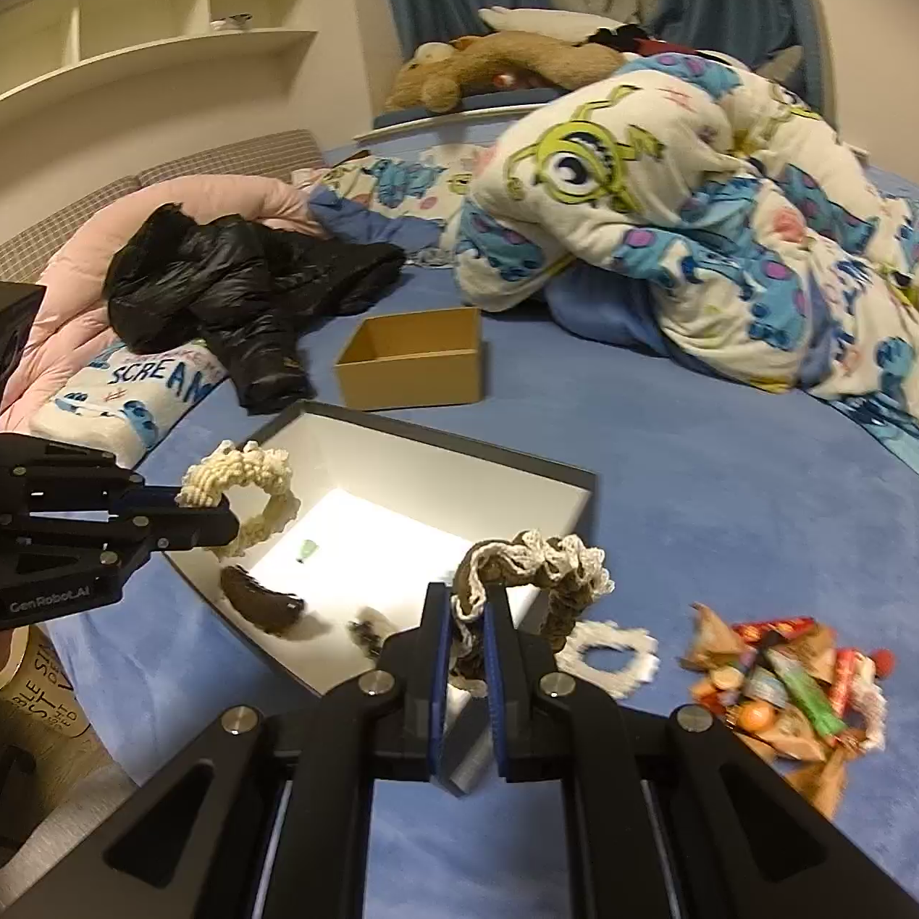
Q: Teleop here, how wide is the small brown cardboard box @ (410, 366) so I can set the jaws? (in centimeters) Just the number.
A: 20.5
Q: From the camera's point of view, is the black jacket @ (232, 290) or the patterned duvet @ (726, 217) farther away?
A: black jacket
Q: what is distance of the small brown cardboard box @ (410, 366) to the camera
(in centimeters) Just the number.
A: 57.2
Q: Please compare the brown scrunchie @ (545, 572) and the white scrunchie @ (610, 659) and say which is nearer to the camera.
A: brown scrunchie
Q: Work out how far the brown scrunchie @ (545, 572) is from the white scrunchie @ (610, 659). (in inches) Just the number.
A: 8.5
